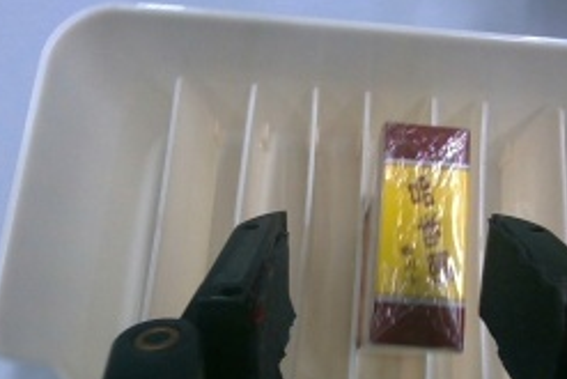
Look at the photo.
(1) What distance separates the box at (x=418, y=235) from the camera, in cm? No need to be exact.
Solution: 12
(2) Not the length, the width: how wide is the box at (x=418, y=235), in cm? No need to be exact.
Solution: 2
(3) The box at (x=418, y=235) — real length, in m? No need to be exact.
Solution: 0.06
